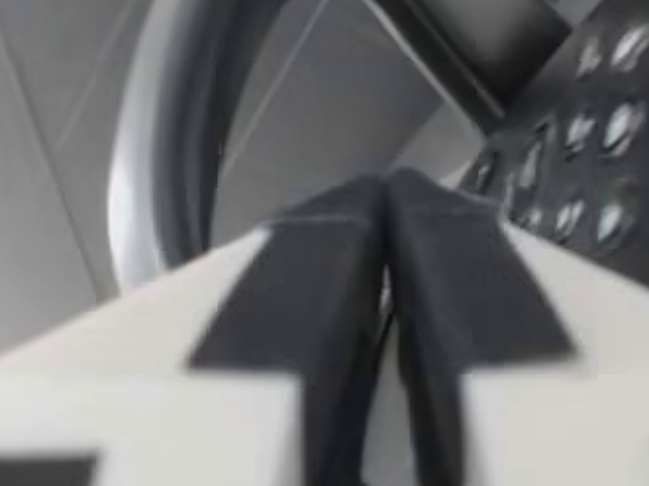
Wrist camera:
How far from the camera would you say the surface at (x=99, y=110) is?
[A] 35 mm
[B] 169 mm
[C] 371 mm
[D] 77 mm

[C]

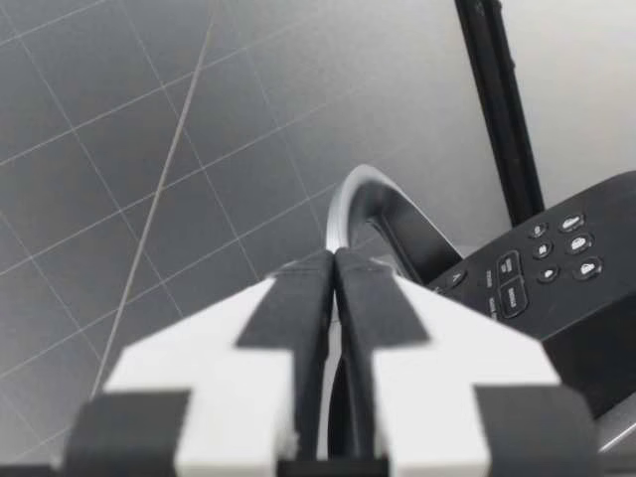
How far from the camera would you say the surface at (x=386, y=91) is?
[A] 394 mm
[B] 1565 mm
[C] 988 mm
[D] 624 mm

[A]

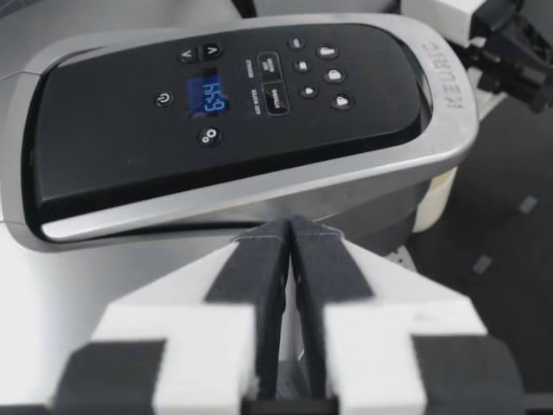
How far from the camera would you say the surface at (x=107, y=181) is?
[A] 227 mm
[B] 467 mm

[A]

